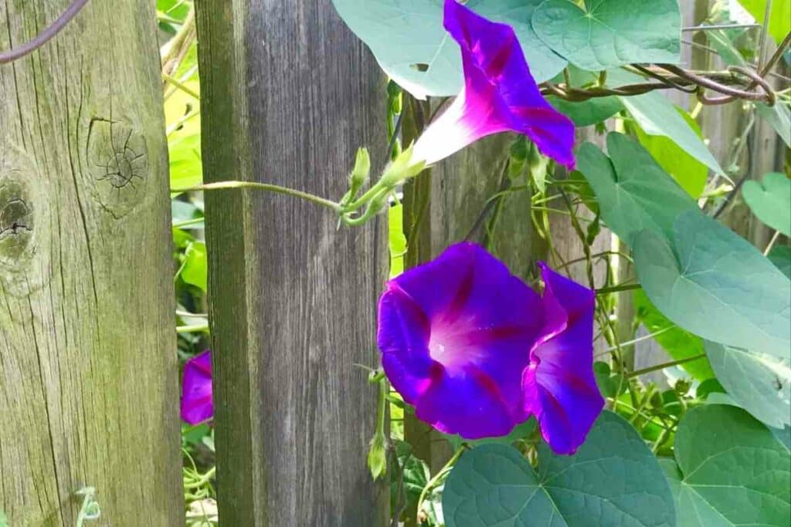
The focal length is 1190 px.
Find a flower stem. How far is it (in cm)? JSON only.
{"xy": [263, 187], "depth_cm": 45.4}
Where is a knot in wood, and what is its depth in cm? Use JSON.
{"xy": [117, 164], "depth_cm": 43.9}
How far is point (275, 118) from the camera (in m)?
0.472
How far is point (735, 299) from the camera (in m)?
0.593
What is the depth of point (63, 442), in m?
0.438
